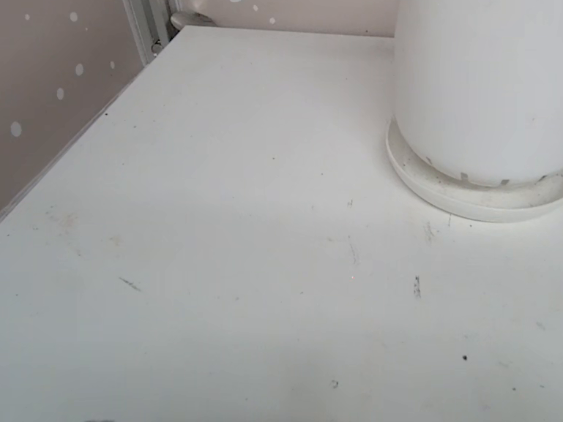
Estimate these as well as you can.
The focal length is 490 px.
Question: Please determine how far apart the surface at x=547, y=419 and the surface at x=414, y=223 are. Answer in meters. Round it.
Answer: Roughly 0.11 m.

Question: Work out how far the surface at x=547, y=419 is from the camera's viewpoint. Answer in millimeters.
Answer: Roughly 189 mm.

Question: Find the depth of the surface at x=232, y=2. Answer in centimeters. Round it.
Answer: Roughly 50 cm.

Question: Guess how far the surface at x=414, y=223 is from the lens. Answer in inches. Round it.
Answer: Roughly 11 in.

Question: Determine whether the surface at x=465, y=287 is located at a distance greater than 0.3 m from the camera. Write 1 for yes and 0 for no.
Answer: 0

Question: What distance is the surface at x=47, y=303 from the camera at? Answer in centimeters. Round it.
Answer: Roughly 27 cm.

